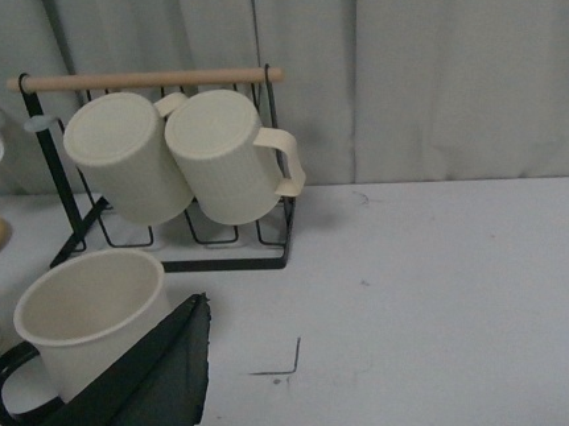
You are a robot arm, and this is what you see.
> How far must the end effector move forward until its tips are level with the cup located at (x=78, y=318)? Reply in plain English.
Looking down the gripper's axis, the fingertips are behind the cup located at (x=78, y=318) by 0.209 m.
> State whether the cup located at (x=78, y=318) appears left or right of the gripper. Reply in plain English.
The cup located at (x=78, y=318) lies to the gripper's left.
